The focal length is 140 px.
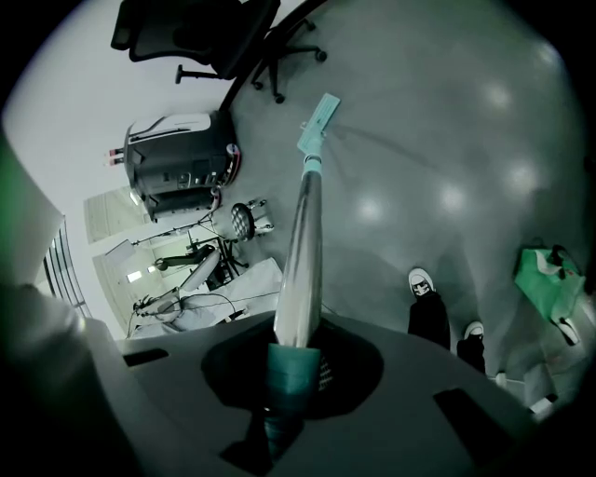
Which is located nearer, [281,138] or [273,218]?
[281,138]

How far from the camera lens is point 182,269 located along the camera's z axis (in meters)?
5.668

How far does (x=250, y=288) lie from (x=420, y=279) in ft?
3.627

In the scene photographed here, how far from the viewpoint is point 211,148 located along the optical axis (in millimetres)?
1015

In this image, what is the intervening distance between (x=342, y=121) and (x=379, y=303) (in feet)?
3.290

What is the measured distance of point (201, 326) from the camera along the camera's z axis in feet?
2.357

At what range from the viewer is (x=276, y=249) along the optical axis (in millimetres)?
1241

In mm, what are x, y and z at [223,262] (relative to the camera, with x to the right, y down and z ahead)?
(-1100, 351, 1900)

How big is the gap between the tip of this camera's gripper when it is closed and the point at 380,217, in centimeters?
64.4

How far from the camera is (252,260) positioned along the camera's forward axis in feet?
5.480

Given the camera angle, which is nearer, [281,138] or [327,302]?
[281,138]

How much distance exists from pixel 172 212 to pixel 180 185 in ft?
2.418

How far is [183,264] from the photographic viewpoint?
145.8 centimetres

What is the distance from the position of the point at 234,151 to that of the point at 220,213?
3.745ft

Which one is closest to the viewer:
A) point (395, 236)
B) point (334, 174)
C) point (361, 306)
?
point (395, 236)

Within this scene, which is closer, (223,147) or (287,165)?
(287,165)

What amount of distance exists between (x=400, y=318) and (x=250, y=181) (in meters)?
1.543

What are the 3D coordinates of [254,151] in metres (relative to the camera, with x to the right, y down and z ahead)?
(-0.365, -0.733, 1.045)

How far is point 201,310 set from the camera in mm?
753

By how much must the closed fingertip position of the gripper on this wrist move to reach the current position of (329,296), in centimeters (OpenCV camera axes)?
(23.6, 37.7, 86.9)

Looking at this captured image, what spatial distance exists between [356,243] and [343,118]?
0.645 metres

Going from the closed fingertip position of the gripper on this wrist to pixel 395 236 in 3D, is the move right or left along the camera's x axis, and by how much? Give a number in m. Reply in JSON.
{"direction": "right", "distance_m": 0.455}

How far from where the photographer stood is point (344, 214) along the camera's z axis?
720mm

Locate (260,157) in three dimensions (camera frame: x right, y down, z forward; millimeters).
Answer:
(-305, -649, 1021)

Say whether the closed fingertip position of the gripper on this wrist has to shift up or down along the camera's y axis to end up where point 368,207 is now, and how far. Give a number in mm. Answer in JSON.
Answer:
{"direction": "up", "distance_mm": 202}

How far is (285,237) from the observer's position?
1.098 meters

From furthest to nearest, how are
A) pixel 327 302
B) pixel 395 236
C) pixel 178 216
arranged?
pixel 178 216 > pixel 327 302 > pixel 395 236
